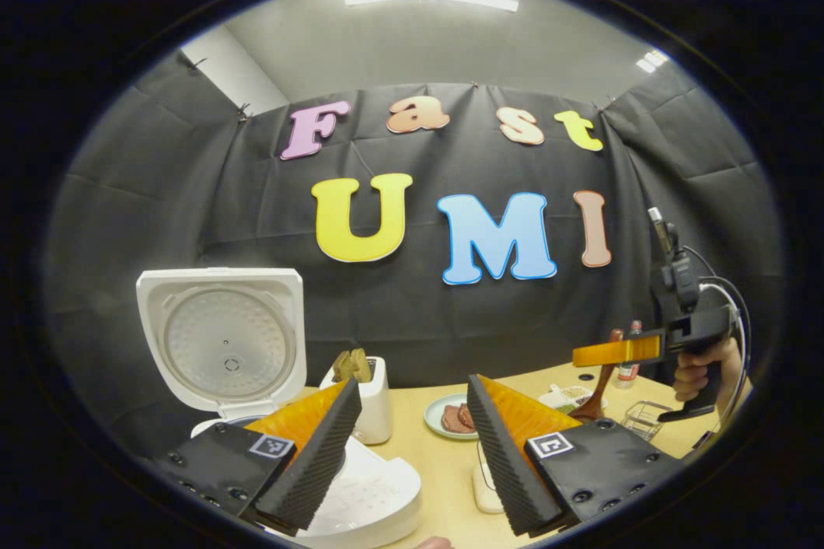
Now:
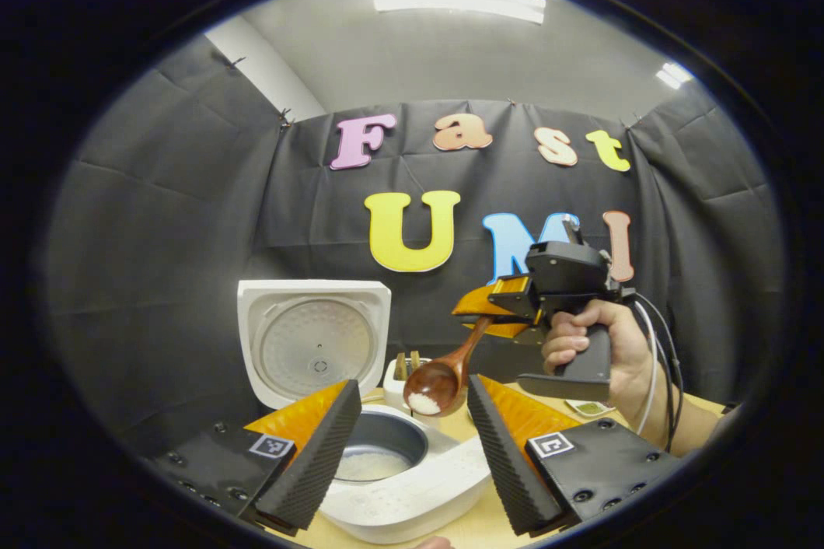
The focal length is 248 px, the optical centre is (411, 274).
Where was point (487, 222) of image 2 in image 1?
[442, 204]
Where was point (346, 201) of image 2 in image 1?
[294, 191]
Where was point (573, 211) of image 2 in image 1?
[539, 191]
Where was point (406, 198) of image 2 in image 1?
[354, 184]
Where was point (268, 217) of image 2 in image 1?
[220, 212]
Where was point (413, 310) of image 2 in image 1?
[362, 303]
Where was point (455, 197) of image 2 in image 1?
[407, 179]
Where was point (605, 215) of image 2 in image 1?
[576, 195]
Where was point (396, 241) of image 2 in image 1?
[344, 229]
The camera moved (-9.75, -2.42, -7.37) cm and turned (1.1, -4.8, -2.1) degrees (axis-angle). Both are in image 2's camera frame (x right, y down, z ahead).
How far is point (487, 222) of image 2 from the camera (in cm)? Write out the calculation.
Same point in image 1: (442, 204)
Lens distortion: too large to triangulate
Depth ≈ 82.0 cm
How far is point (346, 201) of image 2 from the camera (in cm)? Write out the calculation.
Same point in image 1: (294, 191)
Lens distortion: too large to triangulate
Depth ≈ 90.6 cm
